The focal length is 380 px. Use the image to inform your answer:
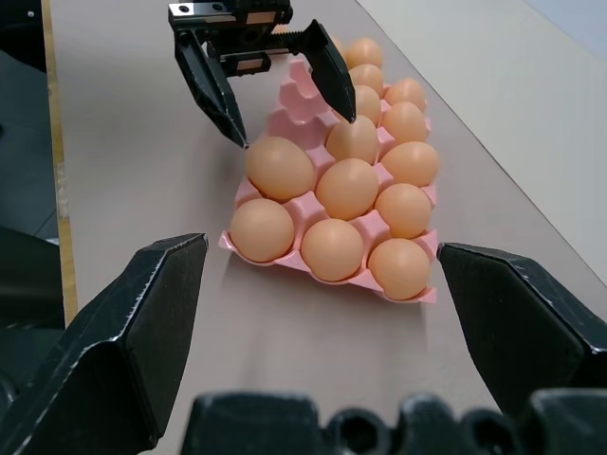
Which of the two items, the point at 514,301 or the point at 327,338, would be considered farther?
the point at 327,338

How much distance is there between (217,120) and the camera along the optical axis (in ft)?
0.690

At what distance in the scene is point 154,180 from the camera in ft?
0.888

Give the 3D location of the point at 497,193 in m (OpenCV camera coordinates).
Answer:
(0.178, -0.027, 0.335)

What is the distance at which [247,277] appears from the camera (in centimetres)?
23.8

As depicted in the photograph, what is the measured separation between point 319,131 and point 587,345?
25.6 cm

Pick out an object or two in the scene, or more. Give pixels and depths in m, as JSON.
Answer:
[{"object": "pink egg carton", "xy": [295, 99], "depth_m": 0.325}]

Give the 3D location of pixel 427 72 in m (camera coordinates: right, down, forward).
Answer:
(0.153, -0.183, 0.448)

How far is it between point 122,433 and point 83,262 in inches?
7.65

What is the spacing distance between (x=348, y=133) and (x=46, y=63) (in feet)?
0.919

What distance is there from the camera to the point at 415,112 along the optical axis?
1.025 ft

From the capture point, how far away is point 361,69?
1.108 feet

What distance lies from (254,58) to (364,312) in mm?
187

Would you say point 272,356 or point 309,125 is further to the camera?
point 309,125

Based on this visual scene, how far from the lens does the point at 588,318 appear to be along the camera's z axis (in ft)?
0.200

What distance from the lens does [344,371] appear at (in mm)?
211

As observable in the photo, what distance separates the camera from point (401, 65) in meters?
0.449

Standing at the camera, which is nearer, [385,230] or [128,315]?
[128,315]
